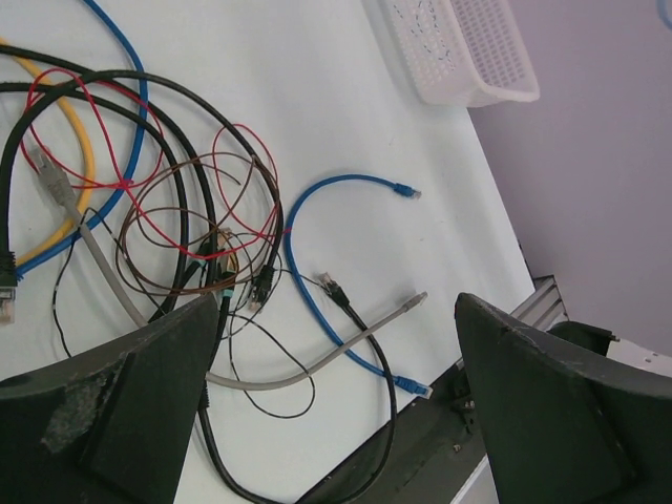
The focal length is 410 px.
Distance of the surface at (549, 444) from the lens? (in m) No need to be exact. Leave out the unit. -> 0.08
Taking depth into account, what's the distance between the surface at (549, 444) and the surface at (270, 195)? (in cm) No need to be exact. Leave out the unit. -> 35
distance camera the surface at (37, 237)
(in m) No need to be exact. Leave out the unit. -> 0.27
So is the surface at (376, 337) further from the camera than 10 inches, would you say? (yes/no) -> yes
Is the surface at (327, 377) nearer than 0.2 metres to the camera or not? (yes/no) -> no
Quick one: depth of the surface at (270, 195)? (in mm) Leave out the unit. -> 403
